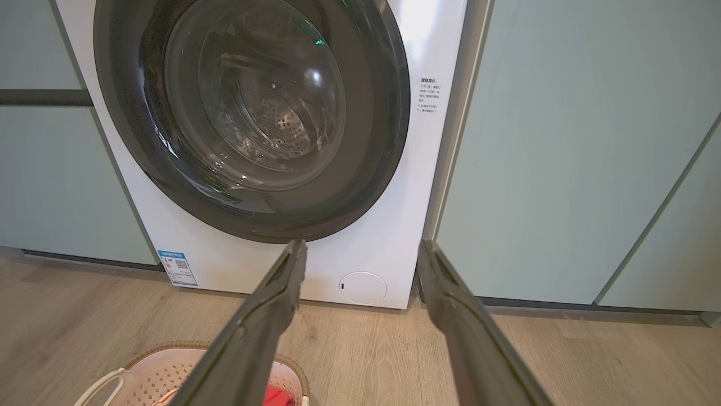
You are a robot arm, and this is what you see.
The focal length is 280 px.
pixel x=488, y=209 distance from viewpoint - 20.5 inches
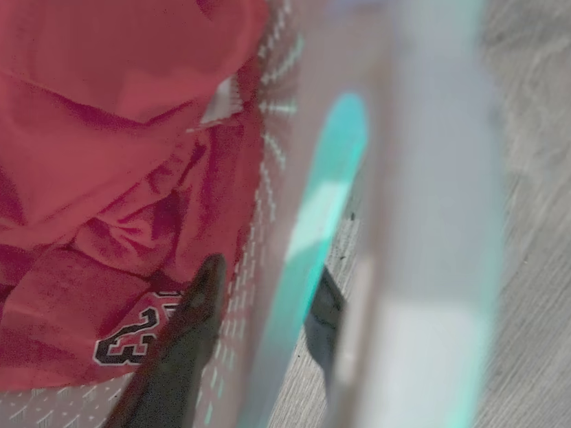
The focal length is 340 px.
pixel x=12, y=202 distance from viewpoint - 6.2 inches
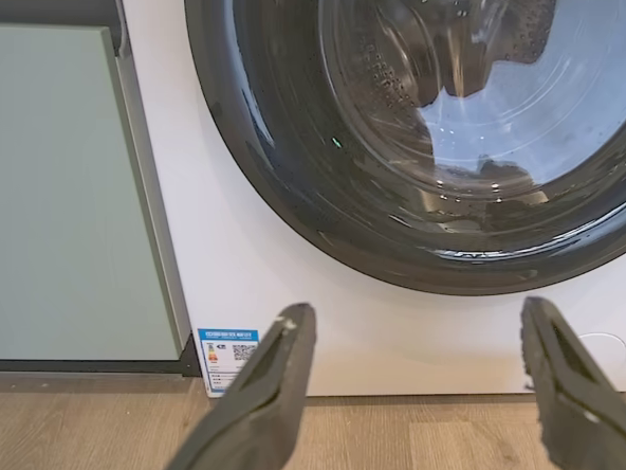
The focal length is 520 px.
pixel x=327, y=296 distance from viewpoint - 22.9 inches
